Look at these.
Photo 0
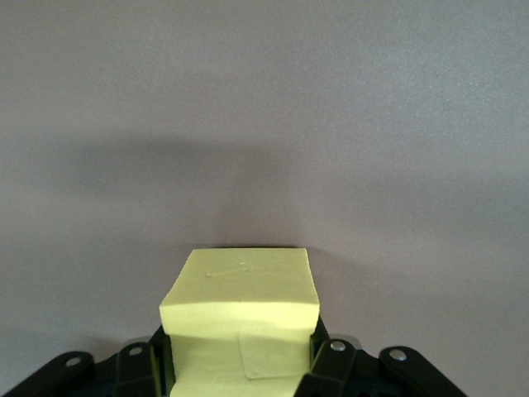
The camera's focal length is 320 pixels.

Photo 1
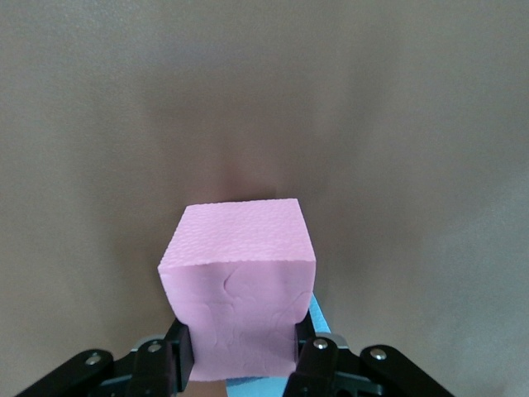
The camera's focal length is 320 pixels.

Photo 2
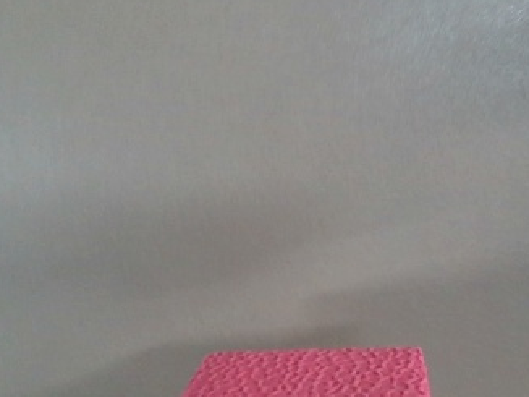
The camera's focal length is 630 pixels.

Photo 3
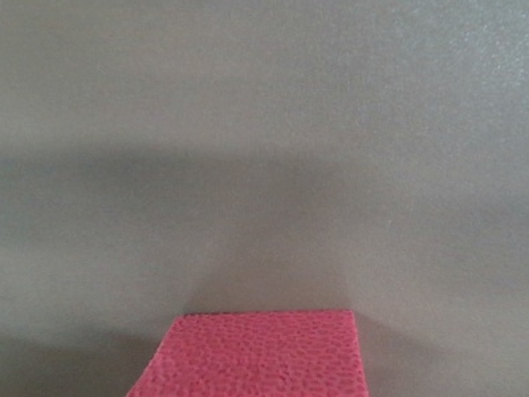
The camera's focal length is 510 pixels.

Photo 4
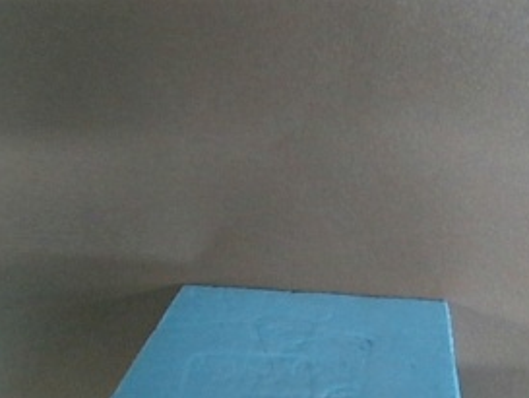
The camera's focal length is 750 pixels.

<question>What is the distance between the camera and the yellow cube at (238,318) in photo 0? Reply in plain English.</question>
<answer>The yellow cube at (238,318) in photo 0 appears at a camera distance of 0.121 m.</answer>
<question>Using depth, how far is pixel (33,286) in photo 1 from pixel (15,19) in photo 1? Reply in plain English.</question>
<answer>The vector from pixel (33,286) in photo 1 to pixel (15,19) in photo 1 has a length of 0.134 m.</answer>
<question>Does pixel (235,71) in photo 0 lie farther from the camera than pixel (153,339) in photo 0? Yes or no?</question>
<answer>yes</answer>
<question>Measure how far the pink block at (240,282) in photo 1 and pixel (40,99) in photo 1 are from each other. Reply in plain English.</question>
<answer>Measured in 3D, the distance from the pink block at (240,282) in photo 1 to pixel (40,99) in photo 1 is 0.120 m.</answer>
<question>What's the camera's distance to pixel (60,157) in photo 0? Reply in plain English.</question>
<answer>The camera depth at pixel (60,157) in photo 0 is 0.185 m.</answer>
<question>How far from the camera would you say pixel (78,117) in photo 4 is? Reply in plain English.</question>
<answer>Judging by eye, pixel (78,117) in photo 4 is 0.166 m from the camera.</answer>
